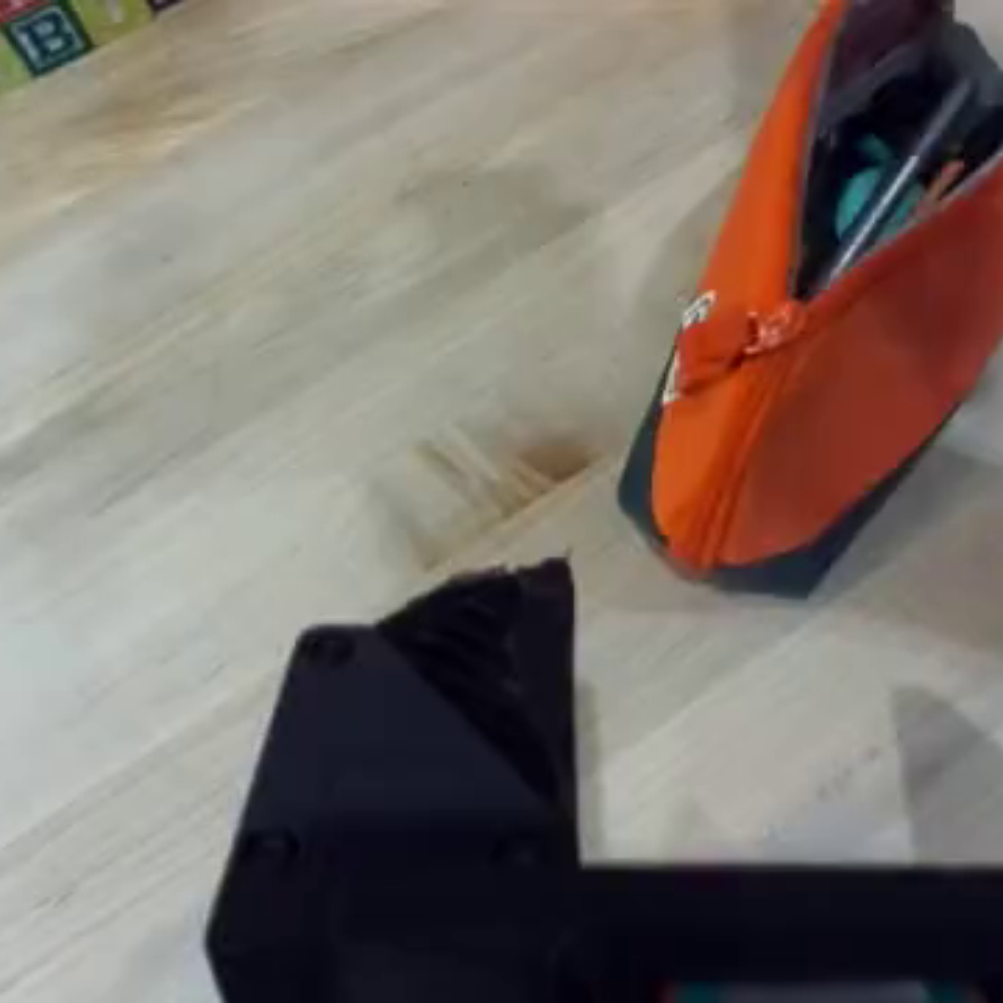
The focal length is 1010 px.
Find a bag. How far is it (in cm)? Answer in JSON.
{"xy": [879, 332], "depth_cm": 30.6}
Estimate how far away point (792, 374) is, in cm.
29.1
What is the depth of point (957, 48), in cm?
38.1
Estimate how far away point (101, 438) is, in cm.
38.6
